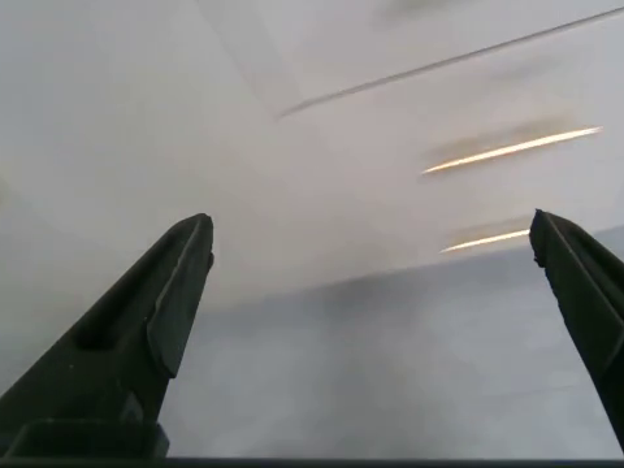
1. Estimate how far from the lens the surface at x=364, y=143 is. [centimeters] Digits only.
46.6
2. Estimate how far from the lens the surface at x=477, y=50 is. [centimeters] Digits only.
36.8
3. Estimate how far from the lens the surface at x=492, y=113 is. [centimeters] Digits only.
43.4
